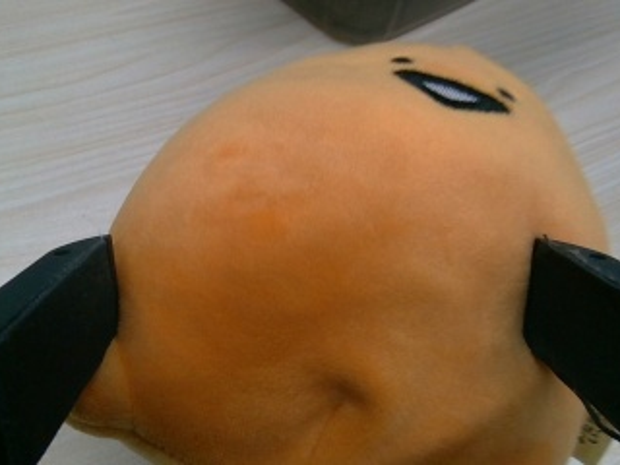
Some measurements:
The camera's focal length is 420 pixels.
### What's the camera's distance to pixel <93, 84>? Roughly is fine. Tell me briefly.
The z-distance from the camera to pixel <93, 84> is 22 centimetres.

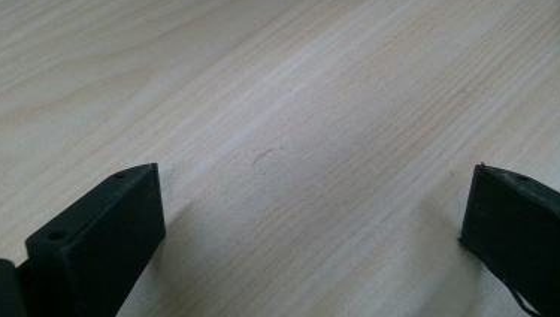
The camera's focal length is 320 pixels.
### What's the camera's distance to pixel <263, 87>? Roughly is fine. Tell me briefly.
The z-distance from the camera to pixel <263, 87> is 12 centimetres.

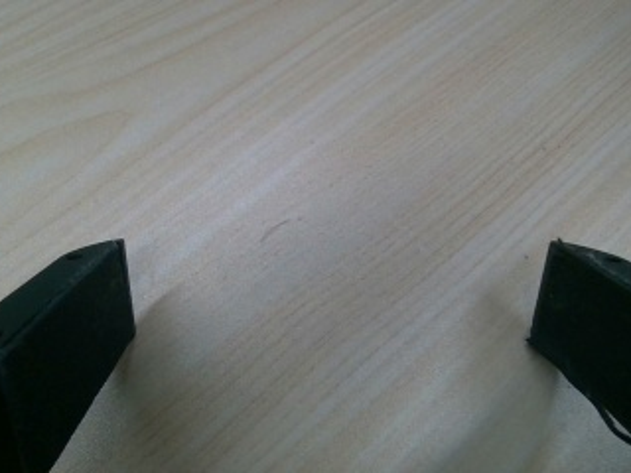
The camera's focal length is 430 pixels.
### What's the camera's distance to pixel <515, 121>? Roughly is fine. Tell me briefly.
The z-distance from the camera to pixel <515, 121> is 13 centimetres.

